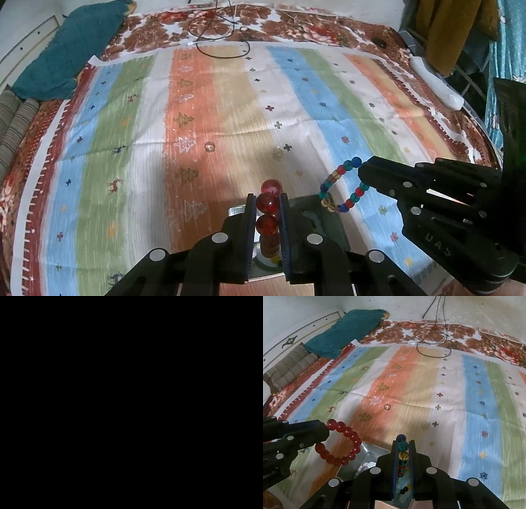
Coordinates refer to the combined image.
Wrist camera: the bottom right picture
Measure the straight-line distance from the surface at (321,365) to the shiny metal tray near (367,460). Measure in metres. 0.634 metres
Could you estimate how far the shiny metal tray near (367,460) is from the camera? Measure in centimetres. 27.2 centimetres
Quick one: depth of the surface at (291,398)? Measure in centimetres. 48.6 centimetres
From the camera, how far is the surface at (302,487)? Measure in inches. 8.8 inches
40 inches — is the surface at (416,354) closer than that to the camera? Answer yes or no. Yes
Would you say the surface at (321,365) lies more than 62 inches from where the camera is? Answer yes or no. No
